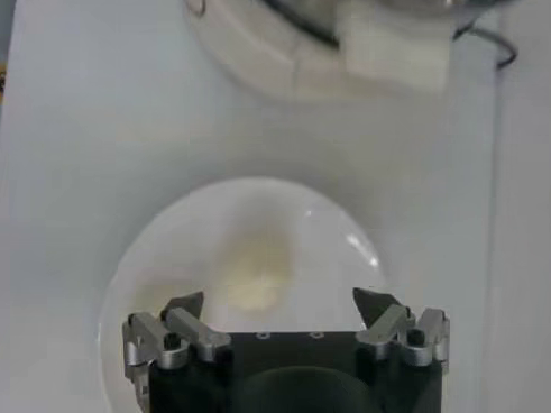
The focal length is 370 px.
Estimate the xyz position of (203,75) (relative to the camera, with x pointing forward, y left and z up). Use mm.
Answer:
(394, 77, 139)

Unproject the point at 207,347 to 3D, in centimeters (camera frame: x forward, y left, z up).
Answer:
(14.8, 2.8, -5.7)

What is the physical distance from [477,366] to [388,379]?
0.45 meters

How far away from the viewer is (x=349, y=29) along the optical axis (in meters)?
0.23

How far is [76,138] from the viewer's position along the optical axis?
35.2 cm

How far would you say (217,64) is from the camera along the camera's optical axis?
400 mm

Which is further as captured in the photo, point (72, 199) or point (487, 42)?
point (487, 42)

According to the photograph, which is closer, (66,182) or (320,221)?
(66,182)

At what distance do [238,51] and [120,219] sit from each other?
0.645 ft

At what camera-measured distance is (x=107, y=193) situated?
35.8 cm

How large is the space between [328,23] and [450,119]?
309mm

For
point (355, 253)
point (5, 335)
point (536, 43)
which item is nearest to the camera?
point (5, 335)

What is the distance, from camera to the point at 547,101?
1.513 feet

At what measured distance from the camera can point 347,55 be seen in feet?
0.76

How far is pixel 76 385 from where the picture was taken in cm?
34.0

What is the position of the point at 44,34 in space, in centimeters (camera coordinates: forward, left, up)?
(34.7, 22.2, 16.5)

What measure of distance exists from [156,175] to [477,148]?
1.376 ft

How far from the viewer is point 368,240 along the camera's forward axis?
0.45 metres

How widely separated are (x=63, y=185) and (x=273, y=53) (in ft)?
0.76

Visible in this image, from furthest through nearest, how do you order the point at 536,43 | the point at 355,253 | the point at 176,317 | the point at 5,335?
the point at 536,43 → the point at 355,253 → the point at 5,335 → the point at 176,317

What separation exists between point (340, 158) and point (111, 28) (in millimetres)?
281

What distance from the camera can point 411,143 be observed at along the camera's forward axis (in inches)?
18.70
